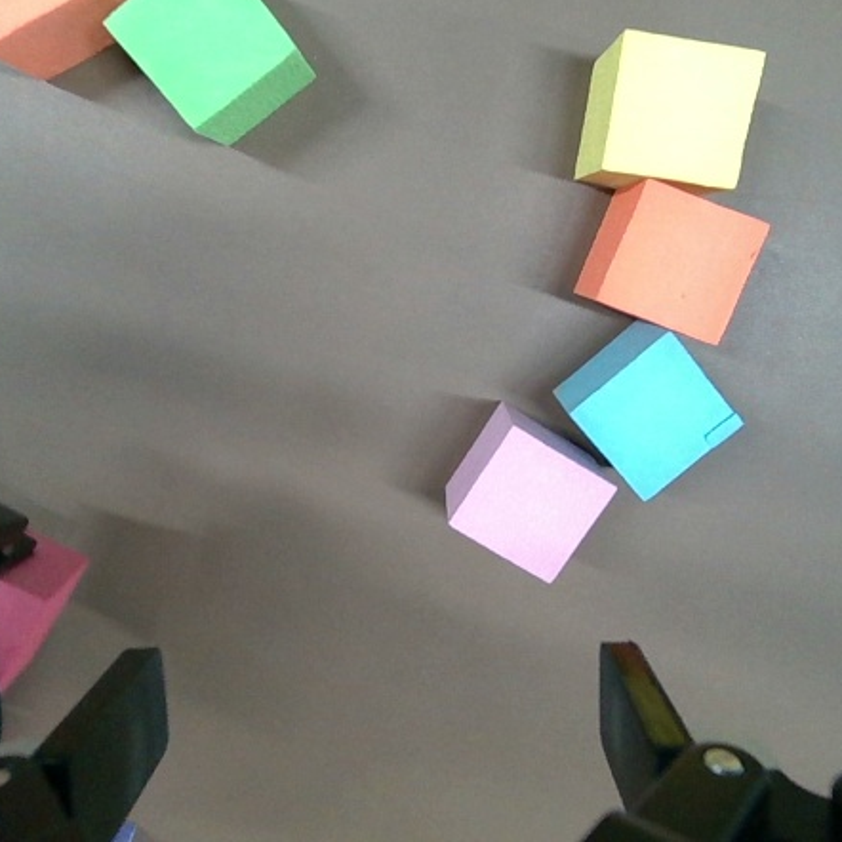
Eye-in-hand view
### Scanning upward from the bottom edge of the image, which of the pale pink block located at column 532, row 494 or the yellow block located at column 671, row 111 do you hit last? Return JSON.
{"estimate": "the yellow block"}

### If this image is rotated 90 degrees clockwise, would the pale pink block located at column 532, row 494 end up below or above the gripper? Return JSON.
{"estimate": "below"}

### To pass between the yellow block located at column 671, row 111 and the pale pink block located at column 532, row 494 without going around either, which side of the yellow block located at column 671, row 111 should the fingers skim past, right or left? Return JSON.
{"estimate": "left"}

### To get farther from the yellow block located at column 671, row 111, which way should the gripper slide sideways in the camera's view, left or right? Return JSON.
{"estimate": "left"}

